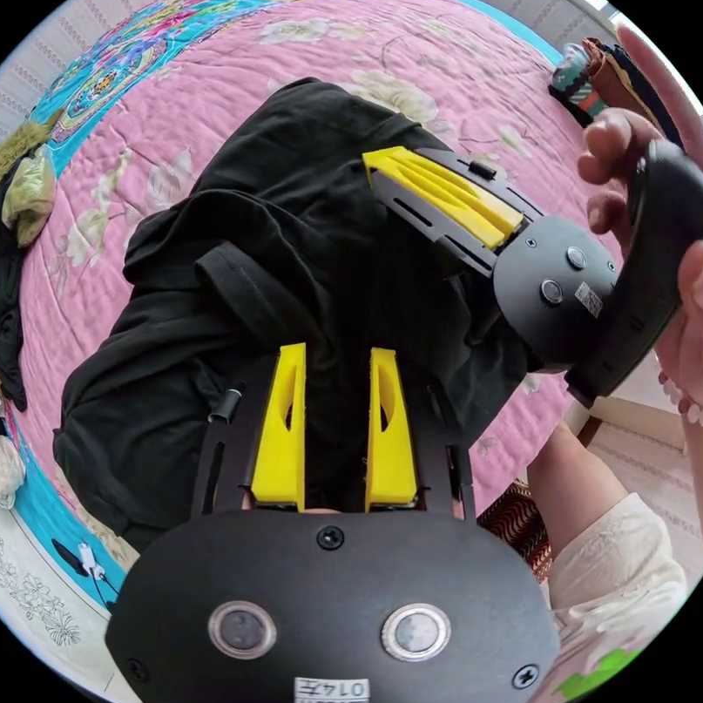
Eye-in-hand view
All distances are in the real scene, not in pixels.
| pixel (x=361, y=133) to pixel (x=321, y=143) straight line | 44 mm |
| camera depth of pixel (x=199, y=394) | 208 mm |
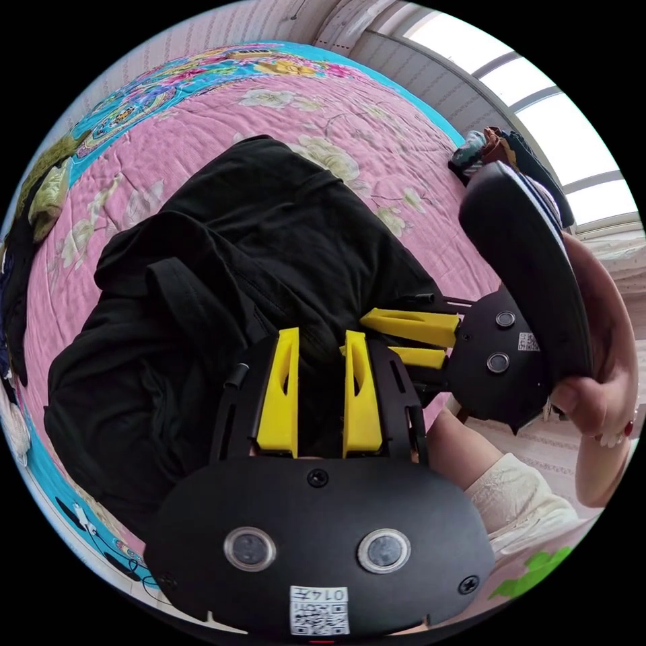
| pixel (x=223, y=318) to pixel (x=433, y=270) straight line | 344 mm |
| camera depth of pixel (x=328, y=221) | 225 mm |
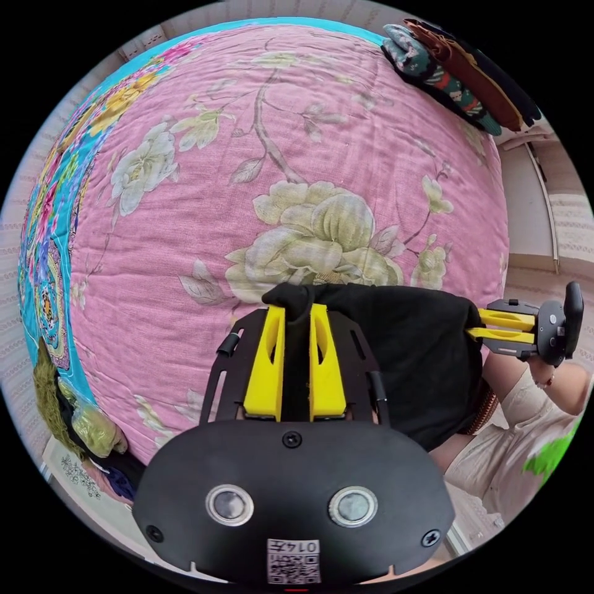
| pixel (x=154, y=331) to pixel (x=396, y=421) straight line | 373 mm |
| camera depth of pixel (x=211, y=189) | 157 mm |
